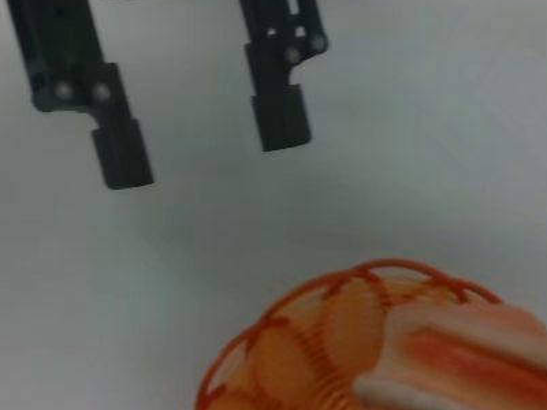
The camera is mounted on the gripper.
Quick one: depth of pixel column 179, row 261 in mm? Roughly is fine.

It's roughly 321 millimeters from the lens.

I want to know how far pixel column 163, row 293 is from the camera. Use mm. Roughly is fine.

Somewhere near 314 millimeters.

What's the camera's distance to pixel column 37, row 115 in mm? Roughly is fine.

Depth: 345 millimeters.

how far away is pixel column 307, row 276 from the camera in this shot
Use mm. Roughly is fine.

Close to 324 millimeters.

